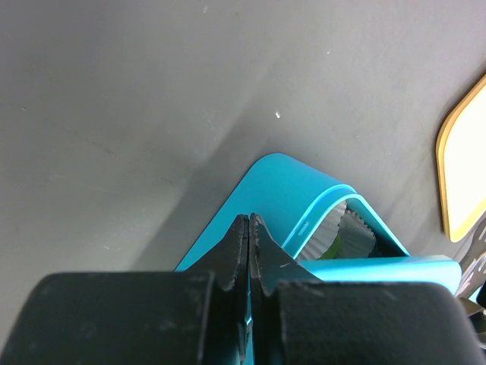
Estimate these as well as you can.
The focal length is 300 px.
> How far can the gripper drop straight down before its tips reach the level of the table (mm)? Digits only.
30
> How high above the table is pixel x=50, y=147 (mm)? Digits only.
0
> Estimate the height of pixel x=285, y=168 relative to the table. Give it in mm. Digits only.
20
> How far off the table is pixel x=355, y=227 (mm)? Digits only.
26
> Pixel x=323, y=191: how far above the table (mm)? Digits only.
51
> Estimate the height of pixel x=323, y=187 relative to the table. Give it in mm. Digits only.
49
